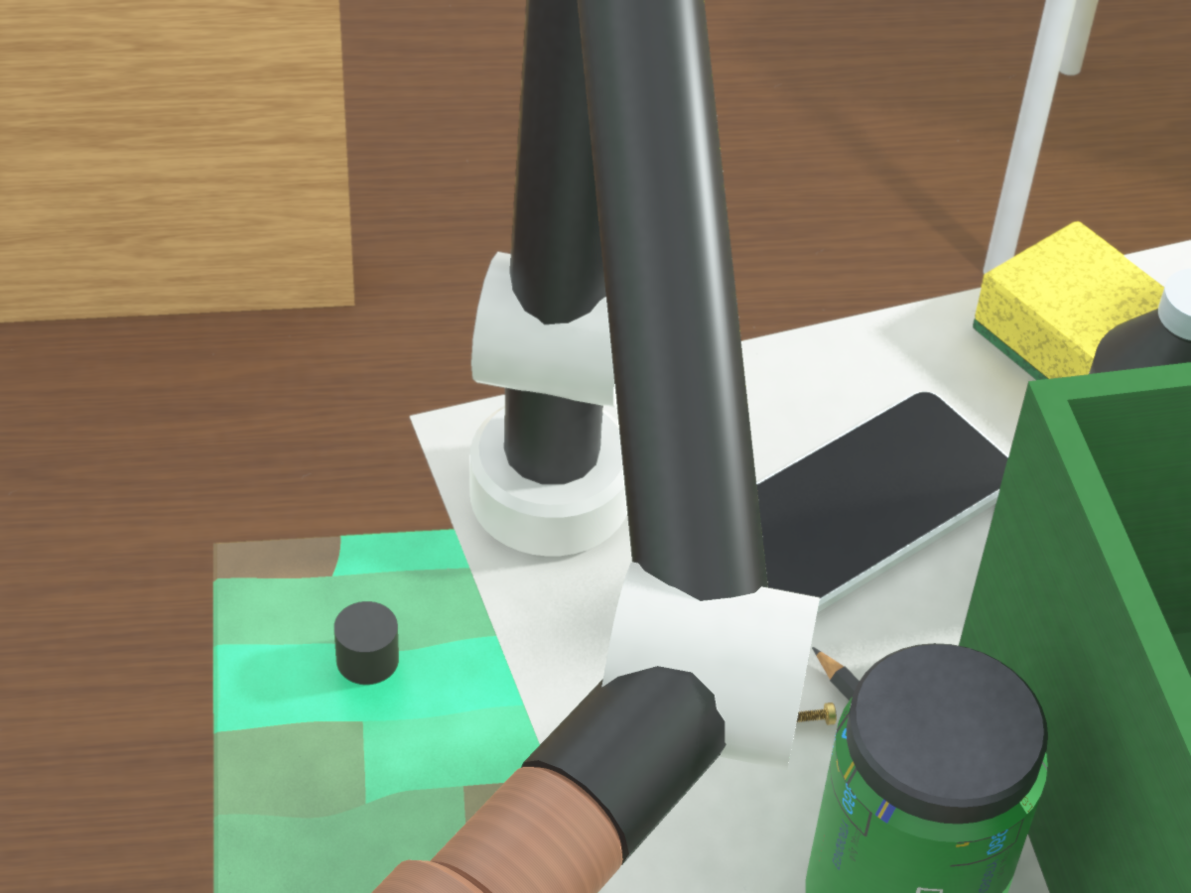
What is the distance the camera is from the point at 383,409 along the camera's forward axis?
233.5 centimetres

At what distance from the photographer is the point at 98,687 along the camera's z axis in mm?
2092

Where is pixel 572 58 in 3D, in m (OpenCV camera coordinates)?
(-0.009, -0.147, 0.872)

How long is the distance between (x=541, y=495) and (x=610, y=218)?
0.284m

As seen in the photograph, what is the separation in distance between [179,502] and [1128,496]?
1446 millimetres

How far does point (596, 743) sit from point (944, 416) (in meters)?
0.449

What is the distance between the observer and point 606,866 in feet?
2.244

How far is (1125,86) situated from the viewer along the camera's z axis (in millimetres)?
2729

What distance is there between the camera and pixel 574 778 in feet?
2.246

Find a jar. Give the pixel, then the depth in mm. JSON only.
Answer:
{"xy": [930, 777], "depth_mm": 816}

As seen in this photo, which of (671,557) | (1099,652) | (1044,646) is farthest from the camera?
(1044,646)

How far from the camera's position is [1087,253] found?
3.717 ft

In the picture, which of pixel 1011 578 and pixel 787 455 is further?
pixel 787 455

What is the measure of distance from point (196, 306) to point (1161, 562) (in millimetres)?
1581

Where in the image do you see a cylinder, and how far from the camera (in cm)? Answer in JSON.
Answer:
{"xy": [366, 642], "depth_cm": 97.4}

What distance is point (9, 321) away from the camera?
2.394 meters

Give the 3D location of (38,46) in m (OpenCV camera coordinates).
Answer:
(-0.516, -0.371, 2.131)

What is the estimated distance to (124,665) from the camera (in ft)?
6.922

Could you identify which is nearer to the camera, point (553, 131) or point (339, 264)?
point (553, 131)
